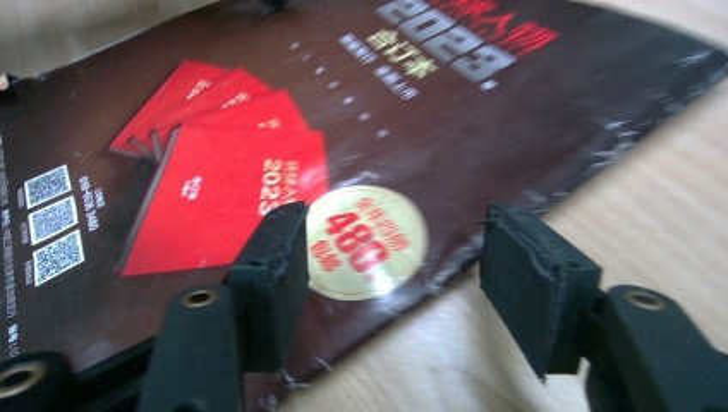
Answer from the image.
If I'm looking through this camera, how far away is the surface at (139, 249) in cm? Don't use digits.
Thirteen centimetres.

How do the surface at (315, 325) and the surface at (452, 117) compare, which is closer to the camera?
The surface at (315, 325).

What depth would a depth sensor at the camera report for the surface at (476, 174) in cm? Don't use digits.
Thirteen centimetres.

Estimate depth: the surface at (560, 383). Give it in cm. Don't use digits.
Ten centimetres.

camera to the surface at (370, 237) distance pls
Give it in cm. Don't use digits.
Twelve centimetres.

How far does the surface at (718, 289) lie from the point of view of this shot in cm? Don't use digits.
Eleven centimetres.

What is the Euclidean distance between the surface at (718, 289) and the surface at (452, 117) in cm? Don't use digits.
Ten centimetres.

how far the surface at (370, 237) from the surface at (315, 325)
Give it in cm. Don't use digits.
Three centimetres.

